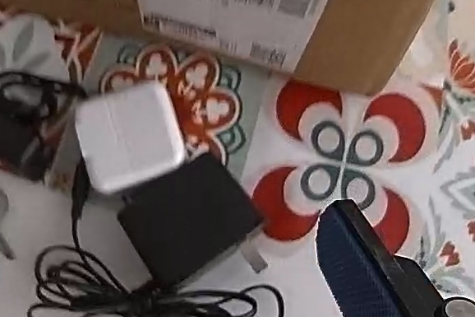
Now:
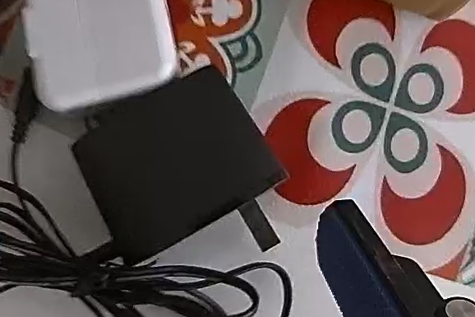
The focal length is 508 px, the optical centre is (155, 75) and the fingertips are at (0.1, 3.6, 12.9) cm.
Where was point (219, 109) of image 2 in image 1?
[219, 182]
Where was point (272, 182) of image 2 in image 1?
[261, 228]
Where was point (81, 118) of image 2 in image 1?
[121, 197]
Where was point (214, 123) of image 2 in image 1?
[215, 192]
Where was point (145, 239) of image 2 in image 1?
[175, 275]
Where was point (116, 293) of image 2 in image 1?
[157, 312]
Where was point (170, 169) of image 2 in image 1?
[187, 223]
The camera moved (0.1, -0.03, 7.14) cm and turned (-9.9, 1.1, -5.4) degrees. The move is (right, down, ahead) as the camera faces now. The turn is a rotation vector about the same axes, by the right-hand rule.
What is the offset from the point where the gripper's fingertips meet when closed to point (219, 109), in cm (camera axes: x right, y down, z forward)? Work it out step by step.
Match in image 1: (219, 182)
Lens distortion: too large to triangulate
Depth: about 14.4 cm
Right of the camera = (x - centre x) * depth / focal length = (219 - 155) * 14.4 / 508 = 1.8 cm
Down from the camera = (y - centre y) * depth / focal length = (109 - 75) * 14.4 / 508 = 1.0 cm
Offset = (right, down, depth) - fingertips = (1.8, 1.0, 14.4) - (0.1, 3.6, 12.9) = (1.7, -2.6, 1.5) cm
Between the fingers? no
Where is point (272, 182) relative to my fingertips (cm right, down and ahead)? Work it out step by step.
Match in image 1: (261, 228)
Lens distortion: too large to triangulate
Depth: about 13.5 cm
Right of the camera = (x - centre x) * depth / focal length = (272 - 155) * 13.5 / 508 = 3.1 cm
Down from the camera = (y - centre y) * depth / focal length = (182 - 75) * 13.5 / 508 = 2.8 cm
Offset = (right, down, depth) - fingertips = (3.1, 2.8, 13.5) - (0.1, 3.6, 12.9) = (3.0, -0.8, 0.6) cm
Between the fingers? maybe
